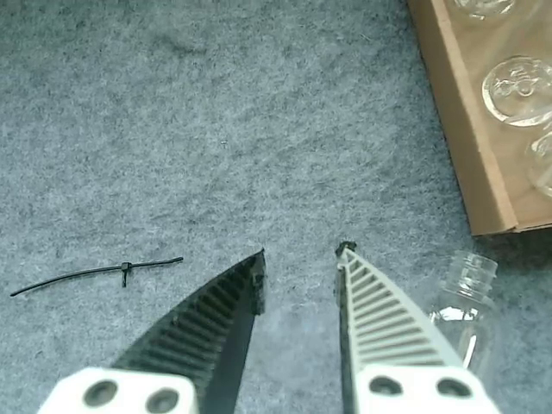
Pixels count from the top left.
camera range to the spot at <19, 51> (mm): 258
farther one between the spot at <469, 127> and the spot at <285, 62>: spot at <285, 62>
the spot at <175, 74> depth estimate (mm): 235
